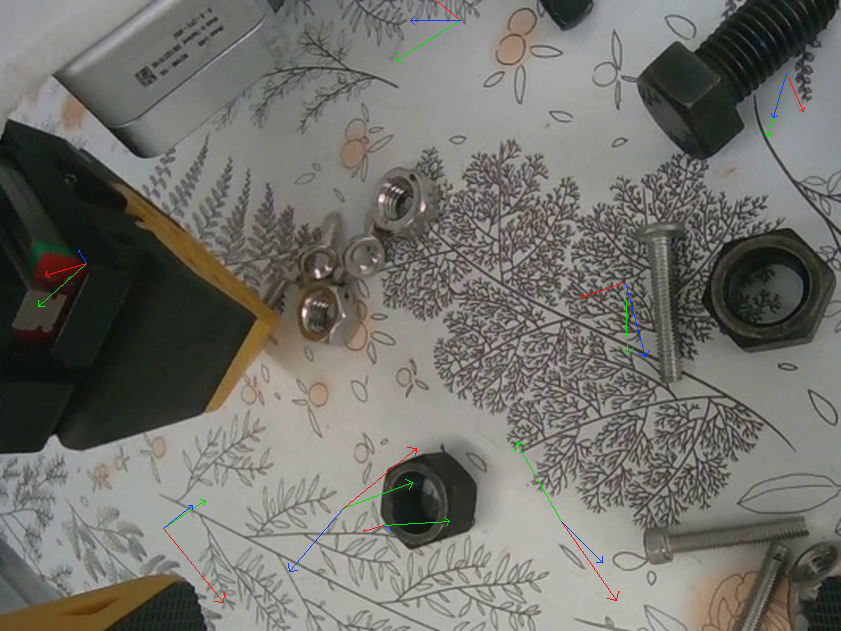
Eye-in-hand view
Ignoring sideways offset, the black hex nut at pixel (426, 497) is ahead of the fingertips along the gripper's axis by 0.078 metres.
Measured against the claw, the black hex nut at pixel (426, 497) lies left.
